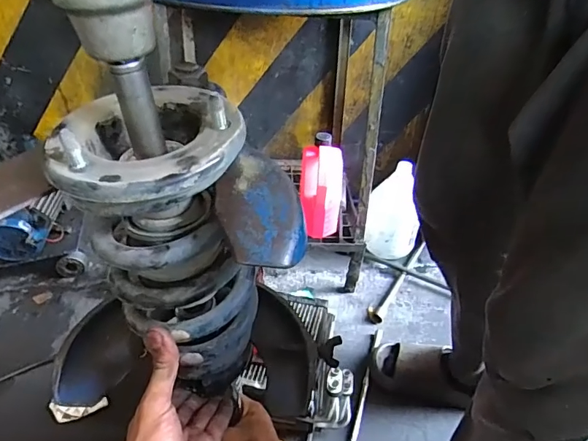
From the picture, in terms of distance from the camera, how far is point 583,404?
45.5 centimetres

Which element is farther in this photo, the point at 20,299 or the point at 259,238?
the point at 20,299

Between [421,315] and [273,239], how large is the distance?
3.067 ft

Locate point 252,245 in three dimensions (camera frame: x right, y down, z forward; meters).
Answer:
(-0.027, 0.016, 0.290)

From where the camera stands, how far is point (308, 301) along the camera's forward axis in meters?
0.934

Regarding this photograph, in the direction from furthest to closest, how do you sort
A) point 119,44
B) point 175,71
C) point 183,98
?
point 175,71 > point 183,98 > point 119,44

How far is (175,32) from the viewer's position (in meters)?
1.108

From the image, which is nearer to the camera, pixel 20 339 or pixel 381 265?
pixel 20 339

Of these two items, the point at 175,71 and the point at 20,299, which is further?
the point at 20,299

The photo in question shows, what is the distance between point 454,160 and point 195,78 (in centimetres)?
35.0

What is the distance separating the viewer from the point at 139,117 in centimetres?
30.7

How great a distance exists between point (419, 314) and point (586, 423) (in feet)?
2.209

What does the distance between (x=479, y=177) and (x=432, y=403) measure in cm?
56.7

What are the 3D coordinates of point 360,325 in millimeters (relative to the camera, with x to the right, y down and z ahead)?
(162, 257, 1106)

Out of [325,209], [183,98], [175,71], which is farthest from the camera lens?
[325,209]

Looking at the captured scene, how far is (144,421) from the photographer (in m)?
0.340

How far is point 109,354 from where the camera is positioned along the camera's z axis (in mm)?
430

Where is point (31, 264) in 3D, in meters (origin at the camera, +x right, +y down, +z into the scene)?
(-0.680, 0.114, 1.170)

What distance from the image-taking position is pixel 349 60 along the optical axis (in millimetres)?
1219

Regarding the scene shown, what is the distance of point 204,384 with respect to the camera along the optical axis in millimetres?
458

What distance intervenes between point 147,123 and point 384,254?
102.7 centimetres

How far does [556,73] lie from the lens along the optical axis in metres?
0.398

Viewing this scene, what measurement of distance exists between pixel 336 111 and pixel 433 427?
32.58 inches
